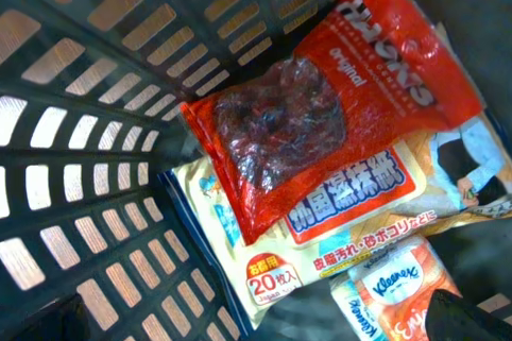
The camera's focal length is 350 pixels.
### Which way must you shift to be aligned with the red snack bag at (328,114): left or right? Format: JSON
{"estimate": "right"}

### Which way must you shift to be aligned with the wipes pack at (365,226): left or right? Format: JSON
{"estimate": "right"}

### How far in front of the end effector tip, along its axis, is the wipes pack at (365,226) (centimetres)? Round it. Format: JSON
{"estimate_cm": 12}

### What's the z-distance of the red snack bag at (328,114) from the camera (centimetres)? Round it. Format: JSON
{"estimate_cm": 20}

